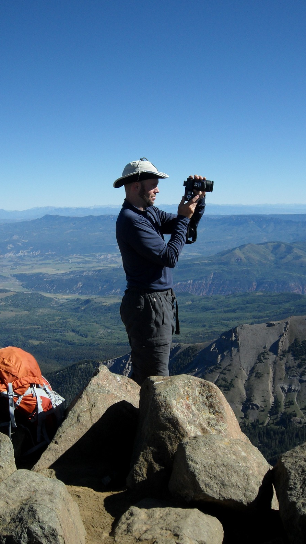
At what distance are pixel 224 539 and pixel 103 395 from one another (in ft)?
10.8

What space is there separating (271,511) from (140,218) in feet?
16.0

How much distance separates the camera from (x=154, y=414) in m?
5.90

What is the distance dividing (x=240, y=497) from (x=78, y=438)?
9.73 ft

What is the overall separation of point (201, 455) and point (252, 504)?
81cm

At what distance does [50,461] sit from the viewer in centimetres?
632

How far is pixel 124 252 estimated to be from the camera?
745cm

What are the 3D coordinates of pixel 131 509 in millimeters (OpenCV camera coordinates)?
(-265, 2881, 4838)

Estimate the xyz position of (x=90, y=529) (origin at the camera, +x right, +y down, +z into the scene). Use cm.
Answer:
(-74, 303, 469)

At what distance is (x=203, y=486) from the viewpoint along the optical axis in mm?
4836

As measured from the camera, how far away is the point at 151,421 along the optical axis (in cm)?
589

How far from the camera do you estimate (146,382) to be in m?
6.68

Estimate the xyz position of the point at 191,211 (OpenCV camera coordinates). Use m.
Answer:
(0.73, -1.14, 7.60)

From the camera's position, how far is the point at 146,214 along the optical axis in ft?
25.1

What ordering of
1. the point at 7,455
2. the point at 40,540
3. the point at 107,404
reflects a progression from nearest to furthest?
the point at 40,540 → the point at 7,455 → the point at 107,404

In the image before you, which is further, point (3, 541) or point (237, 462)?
point (237, 462)

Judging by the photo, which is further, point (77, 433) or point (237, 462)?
point (77, 433)

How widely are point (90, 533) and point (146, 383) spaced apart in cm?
247

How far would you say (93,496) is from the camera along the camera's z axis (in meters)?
5.51

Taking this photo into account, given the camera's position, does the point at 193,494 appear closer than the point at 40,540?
No

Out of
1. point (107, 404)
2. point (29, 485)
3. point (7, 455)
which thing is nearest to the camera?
point (29, 485)

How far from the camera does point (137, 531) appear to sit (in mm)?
4441

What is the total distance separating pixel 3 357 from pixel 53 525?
3795 millimetres
